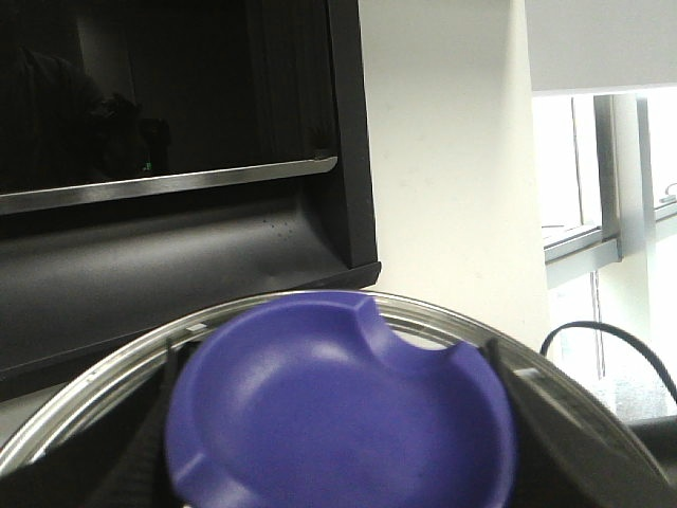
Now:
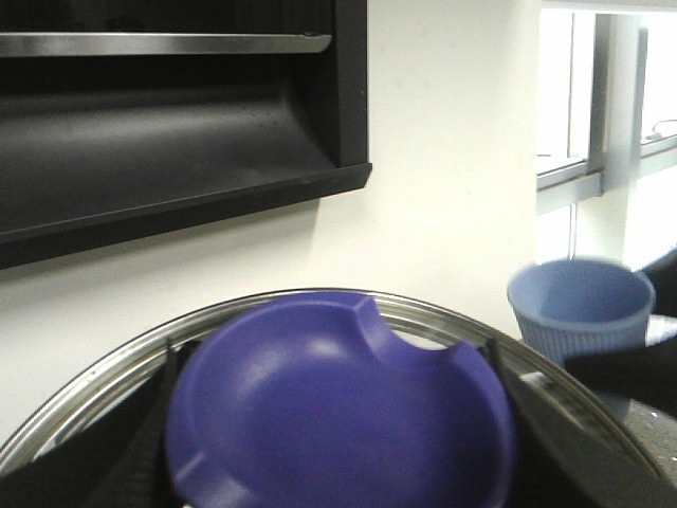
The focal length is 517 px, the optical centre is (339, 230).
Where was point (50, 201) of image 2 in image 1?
[98, 320]
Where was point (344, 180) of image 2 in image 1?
[356, 279]
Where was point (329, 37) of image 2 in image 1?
[335, 158]
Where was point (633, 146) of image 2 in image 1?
[645, 212]
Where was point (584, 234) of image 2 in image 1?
[608, 301]
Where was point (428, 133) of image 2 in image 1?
[434, 225]
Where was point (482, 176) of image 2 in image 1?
[490, 259]
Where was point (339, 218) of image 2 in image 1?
hidden
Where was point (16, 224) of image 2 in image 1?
[70, 343]
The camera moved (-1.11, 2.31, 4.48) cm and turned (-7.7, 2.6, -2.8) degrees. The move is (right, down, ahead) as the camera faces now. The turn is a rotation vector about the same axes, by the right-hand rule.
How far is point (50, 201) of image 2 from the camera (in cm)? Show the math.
Match in image 1: (98, 320)
Lens distortion: small
With the camera's turn undone = (98, 320) rotated by (7.7, -2.6, 2.8) degrees = (70, 238)
Shift in y = 238 - 201 = 37 px
Pixels from centre = 238 - 230 = 8 px
Depth = (focal length * move down - pixels from centre * move ahead) / shift = (517 * 2.31 - 8 * 4.48) / 37 = (1194.27 - 35.84) / 37 = 1158.43 / 37 = 31.3 cm
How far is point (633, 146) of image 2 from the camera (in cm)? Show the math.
Match in image 1: (645, 212)
Lens distortion: small
With the camera's turn undone = (645, 212) rotated by (7.7, -2.6, 2.8) degrees = (620, 157)
Shift in x = 620 - 633 = -13 px
Pixels from centre = 620 - 339 = 281 px
Depth = (focal length * move right - pixels from centre * move ahead) / shift = (517 * (-1.11) - 281 * 4.48) / (-13) = (-573.87 - 1258.88) / (-13) = -1832.75 / (-13) = 141.0 cm
